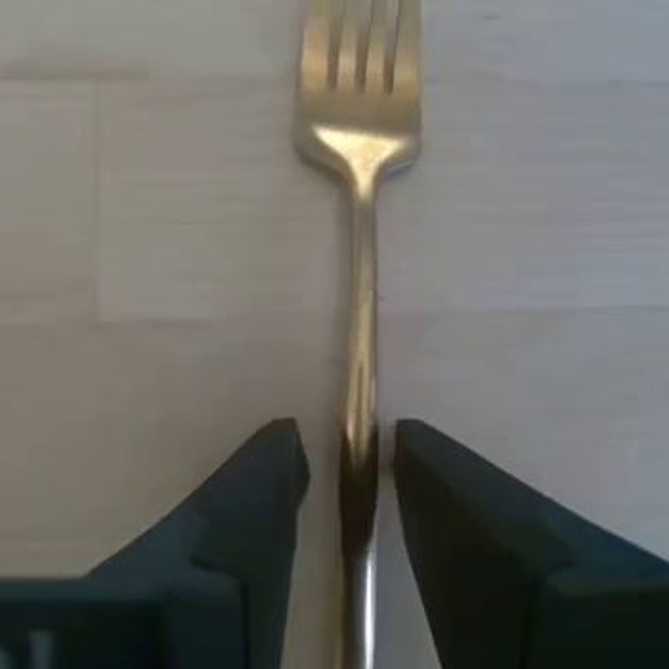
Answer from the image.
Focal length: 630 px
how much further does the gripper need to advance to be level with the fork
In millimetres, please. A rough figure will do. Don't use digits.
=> Thirty-one millimetres
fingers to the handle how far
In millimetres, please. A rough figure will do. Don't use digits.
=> Four millimetres
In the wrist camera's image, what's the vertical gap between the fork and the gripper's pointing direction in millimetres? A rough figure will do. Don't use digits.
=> Up: sixty-three millimetres
